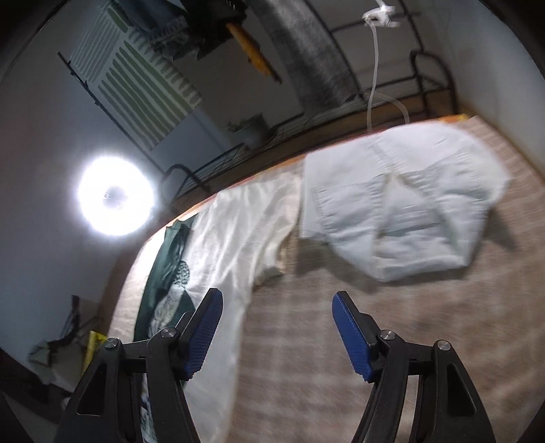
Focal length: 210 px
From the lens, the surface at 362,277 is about 8in away.
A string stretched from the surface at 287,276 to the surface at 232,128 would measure 30in.
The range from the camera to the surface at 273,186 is 15in.
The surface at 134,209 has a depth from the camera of 24in.
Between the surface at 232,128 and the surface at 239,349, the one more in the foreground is the surface at 239,349.
